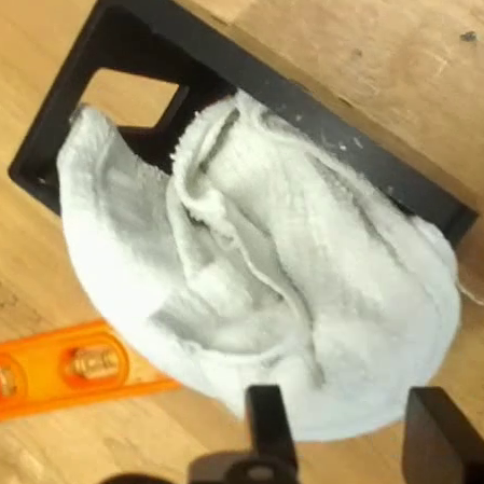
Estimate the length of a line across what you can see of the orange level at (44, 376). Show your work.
Actual span ≈ 4.2 cm
Edge pixels: (36, 334), (51, 412)
Apparent span = √((51 − 36)² + (412 − 334)²) = 79 px
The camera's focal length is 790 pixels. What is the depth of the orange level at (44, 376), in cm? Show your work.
Depth = focal length × actual span / apparent span = 790 × 4.2 / 79 = 42.0 cm
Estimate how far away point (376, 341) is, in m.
0.231
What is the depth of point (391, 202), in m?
0.239
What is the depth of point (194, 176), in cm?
27.6
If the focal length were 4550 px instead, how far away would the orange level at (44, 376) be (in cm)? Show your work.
Depth = focal length × actual span / apparent span = 4550 × 4.2 / 79 = 241.9 cm
